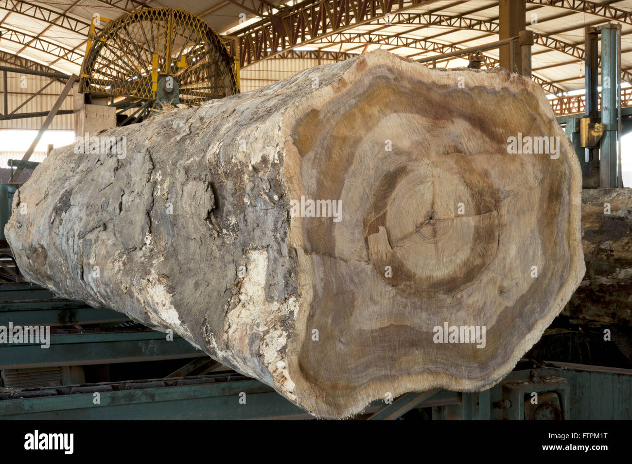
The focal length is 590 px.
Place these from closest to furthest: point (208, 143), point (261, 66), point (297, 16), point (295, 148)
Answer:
point (295, 148)
point (208, 143)
point (297, 16)
point (261, 66)

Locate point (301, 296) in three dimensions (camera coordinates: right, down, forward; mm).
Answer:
(-41, 177, 1640)

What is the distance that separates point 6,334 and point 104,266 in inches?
40.4

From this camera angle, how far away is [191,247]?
2.13 meters

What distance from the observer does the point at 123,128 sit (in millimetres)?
3135

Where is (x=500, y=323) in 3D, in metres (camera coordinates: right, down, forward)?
(0.65, 0.32, 2.09)

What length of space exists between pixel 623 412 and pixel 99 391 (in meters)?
2.11

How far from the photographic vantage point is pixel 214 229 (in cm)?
199

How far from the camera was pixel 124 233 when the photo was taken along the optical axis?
250 cm

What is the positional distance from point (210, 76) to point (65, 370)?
10.5 feet

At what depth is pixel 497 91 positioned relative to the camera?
2000 mm

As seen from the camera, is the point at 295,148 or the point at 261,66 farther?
the point at 261,66

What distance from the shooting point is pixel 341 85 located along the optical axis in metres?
1.69

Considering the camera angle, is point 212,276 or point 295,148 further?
point 212,276

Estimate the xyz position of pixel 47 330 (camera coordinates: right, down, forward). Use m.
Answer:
(-1.36, 0.50, 3.02)

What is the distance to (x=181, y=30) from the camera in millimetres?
5395

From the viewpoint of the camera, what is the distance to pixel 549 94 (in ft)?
71.1

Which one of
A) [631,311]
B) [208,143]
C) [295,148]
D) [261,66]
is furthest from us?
[261,66]

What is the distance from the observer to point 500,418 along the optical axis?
7.96 ft

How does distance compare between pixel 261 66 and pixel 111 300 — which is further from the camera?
pixel 261 66

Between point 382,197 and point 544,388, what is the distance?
4.10 feet

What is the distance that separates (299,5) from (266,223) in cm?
1224
